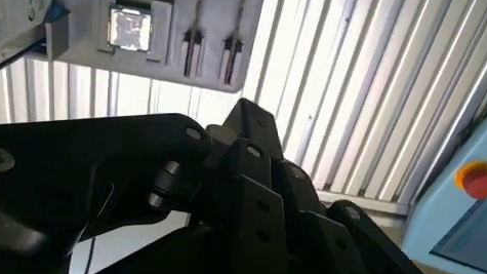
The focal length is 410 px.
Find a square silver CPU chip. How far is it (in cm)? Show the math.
Location: (130, 24)
Opposite edges: (109, 27), (151, 30)
Size in pixels = √((151 − 109)² + (30 − 27)²) = 42 px
Real size ≈ 3.6 cm
Distance from the camera = focal length × real size ÷ size in pixels = 410 × 3.6 ÷ 42 = 35.1 cm
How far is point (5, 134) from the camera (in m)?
0.080
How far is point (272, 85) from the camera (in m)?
0.384
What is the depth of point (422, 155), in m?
0.422
